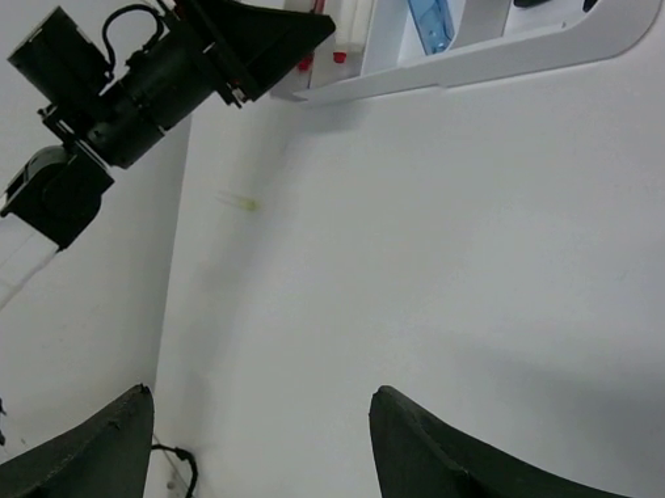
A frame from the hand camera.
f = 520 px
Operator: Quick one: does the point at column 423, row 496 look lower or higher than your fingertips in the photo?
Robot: lower
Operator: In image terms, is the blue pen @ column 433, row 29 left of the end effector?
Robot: no
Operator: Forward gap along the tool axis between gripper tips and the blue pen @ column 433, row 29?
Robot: approx. 31.7 cm
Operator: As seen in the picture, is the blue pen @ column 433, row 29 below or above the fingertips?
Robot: above
